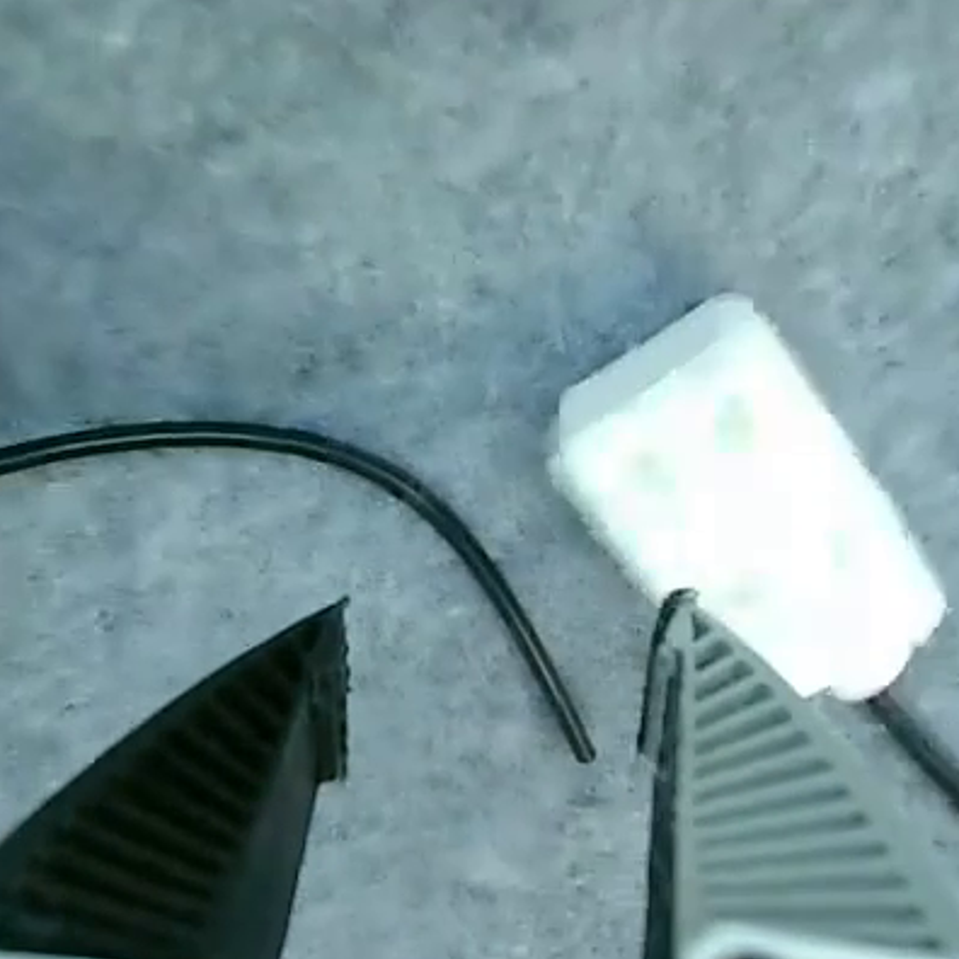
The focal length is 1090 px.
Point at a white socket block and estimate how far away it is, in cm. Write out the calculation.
Pixel: (744, 495)
Opposite edges: (628, 351), (863, 698)
Apparent size = √((863 - 628)² + (698 - 351)²) = 419 px
True size ≈ 5.6 cm
Depth = focal length × true size / apparent size = 1090 × 5.6 / 419 = 14.6 cm
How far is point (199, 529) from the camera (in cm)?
15.7
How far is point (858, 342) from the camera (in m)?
0.140
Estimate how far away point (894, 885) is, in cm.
8.5
